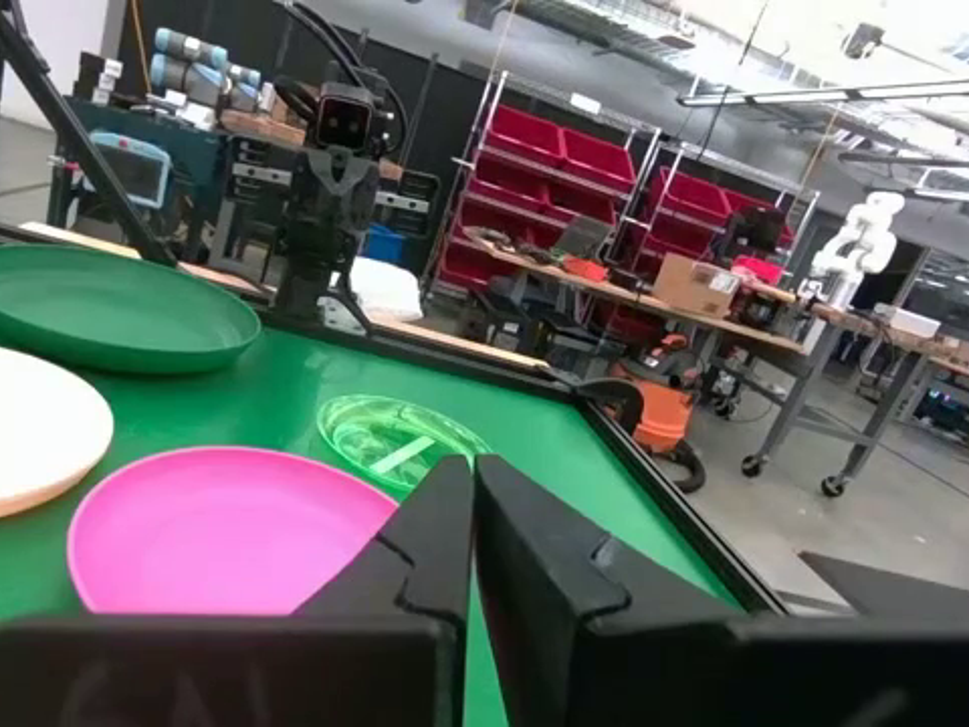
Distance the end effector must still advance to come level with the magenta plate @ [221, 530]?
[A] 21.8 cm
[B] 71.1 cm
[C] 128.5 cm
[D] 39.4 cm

[A] 21.8 cm

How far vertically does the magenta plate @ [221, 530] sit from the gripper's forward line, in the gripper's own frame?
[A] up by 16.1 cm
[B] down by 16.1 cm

[B] down by 16.1 cm

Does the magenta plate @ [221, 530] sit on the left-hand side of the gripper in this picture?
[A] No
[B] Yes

[B] Yes

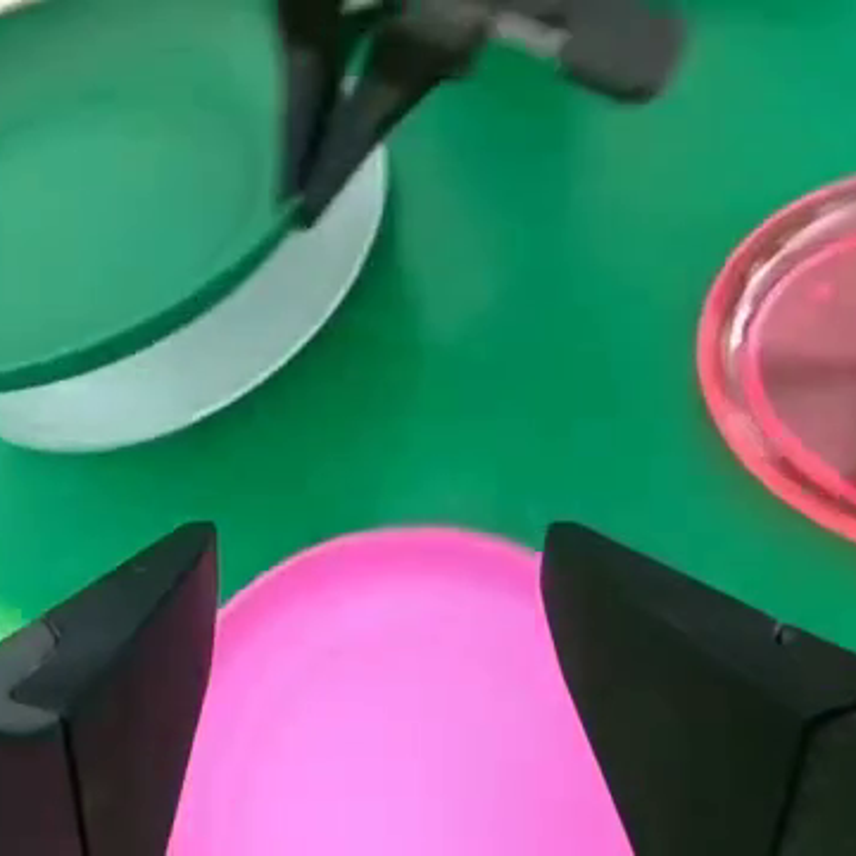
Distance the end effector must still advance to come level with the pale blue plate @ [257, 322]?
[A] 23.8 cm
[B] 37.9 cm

[A] 23.8 cm

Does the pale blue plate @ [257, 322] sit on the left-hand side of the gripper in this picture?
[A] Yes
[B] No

[A] Yes

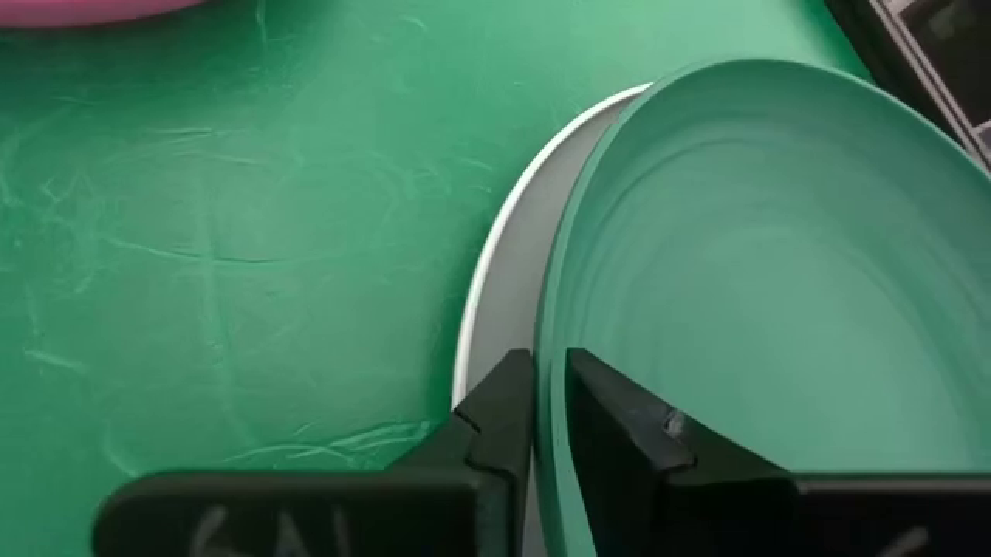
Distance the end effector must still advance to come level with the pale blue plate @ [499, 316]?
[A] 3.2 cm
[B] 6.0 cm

[A] 3.2 cm

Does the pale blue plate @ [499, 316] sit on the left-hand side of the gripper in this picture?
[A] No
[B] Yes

[B] Yes

